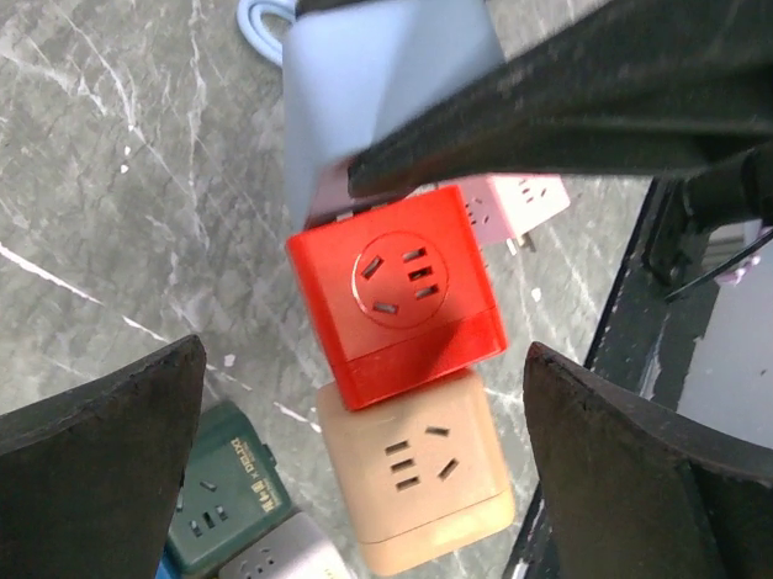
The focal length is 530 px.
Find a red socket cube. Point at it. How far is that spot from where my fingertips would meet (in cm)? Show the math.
Where the fingertips would meet: pixel (363, 349), depth ≈ 14.9 cm
Red socket cube: pixel (392, 276), depth ≈ 16.7 cm
Ahead = object depth - fingertip depth = 16.7 - 14.9 = 1.8 cm
Right of the fingertips ≈ 0.8 cm
Down from the fingertips ≈ -2.1 cm
Total distance = √(ahead² + right² + down²) = √(1.8² + 0.8² + (-2.1)²) = 2.9 cm
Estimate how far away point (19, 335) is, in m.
0.26
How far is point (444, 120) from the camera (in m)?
0.09
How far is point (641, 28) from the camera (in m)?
0.07
